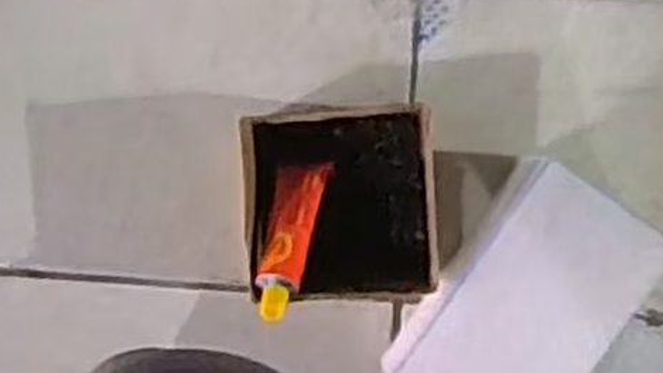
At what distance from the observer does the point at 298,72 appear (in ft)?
1.89

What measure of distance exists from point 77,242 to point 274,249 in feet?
0.44

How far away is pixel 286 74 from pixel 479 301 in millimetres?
166

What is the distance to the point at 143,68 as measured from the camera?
582 millimetres

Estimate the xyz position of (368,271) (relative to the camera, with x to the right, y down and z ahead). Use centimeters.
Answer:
(1.9, 4.6, 55.8)

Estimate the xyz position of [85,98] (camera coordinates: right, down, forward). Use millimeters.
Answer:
(-137, -49, 583)

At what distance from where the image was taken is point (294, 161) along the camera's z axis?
0.55 meters

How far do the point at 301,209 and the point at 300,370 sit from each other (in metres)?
0.10

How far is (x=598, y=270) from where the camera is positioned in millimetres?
501

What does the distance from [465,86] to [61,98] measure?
223 mm

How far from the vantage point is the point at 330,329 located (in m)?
0.58

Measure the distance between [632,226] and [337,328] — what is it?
16.9 centimetres

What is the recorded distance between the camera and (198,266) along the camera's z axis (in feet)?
1.91

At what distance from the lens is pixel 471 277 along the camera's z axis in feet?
1.68

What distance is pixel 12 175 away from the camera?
1.905ft

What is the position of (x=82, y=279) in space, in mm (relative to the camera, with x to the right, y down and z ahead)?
(-140, 52, 581)

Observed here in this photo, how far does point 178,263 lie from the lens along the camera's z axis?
1.916ft

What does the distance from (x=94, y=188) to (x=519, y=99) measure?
0.24 m
